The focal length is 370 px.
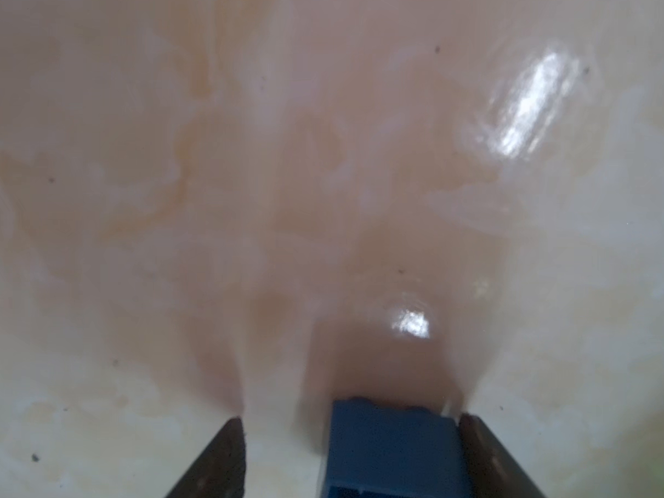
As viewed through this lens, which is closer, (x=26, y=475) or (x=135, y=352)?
(x=135, y=352)

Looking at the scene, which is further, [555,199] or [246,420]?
[246,420]

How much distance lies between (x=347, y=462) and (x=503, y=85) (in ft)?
0.258

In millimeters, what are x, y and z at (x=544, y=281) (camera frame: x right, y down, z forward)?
(47, 7, 80)

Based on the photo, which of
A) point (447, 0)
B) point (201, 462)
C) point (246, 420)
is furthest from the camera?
point (246, 420)

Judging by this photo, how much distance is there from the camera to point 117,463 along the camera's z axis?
0.121m

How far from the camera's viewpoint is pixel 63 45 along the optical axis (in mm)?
66

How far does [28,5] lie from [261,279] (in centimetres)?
6.2

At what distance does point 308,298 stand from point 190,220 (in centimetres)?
3.0

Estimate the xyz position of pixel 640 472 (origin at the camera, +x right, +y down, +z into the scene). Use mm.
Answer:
(91, 61, 107)

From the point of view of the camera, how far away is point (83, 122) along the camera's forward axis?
2.82 inches

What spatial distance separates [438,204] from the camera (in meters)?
0.074

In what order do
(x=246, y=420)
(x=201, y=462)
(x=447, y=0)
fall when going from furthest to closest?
(x=246, y=420), (x=201, y=462), (x=447, y=0)

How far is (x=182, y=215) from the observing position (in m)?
0.079

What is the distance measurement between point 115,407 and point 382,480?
7.7 cm

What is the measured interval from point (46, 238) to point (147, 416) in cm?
5.4

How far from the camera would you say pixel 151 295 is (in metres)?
0.090

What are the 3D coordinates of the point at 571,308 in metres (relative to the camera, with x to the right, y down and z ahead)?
(0.055, 0.013, 0.083)

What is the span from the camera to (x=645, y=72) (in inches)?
2.34

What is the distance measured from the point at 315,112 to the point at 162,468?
114 mm

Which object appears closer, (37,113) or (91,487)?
(37,113)

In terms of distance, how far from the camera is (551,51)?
5.9 cm

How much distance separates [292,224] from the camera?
0.078 m
